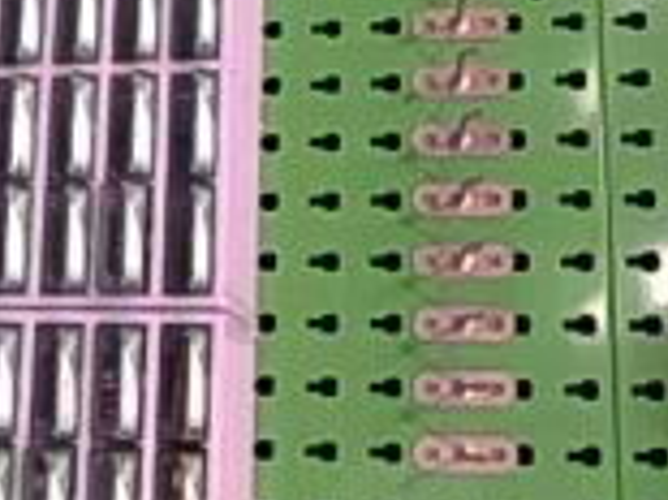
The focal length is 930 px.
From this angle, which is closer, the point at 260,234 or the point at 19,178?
the point at 19,178

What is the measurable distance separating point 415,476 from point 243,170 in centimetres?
26.7

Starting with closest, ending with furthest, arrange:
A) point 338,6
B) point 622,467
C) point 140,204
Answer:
point 140,204, point 622,467, point 338,6

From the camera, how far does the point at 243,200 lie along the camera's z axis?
68.0 cm

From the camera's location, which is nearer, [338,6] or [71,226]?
[71,226]

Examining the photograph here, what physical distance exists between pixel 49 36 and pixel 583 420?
484mm

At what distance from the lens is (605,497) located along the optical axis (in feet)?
2.33

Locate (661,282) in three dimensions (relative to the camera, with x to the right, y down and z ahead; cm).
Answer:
(25.1, 2.5, 73.3)

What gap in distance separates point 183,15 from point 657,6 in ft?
1.30

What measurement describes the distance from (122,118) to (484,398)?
34.4 cm

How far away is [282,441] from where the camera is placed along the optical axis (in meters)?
0.72

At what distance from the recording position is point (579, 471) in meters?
0.71

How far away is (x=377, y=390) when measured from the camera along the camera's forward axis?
2.451ft

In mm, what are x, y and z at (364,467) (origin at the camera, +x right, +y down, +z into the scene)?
(22, 168, 719)

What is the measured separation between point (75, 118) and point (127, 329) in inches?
5.92

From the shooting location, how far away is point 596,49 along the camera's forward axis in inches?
30.46

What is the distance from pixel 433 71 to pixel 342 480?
33.9 cm

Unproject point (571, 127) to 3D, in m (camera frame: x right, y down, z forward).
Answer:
(0.189, -0.099, 0.762)

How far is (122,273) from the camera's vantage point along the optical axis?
59.9cm

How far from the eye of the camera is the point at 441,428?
722 mm

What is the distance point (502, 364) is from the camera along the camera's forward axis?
0.73 meters

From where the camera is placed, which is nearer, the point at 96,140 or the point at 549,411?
the point at 96,140

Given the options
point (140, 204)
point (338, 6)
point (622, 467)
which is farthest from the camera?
point (338, 6)
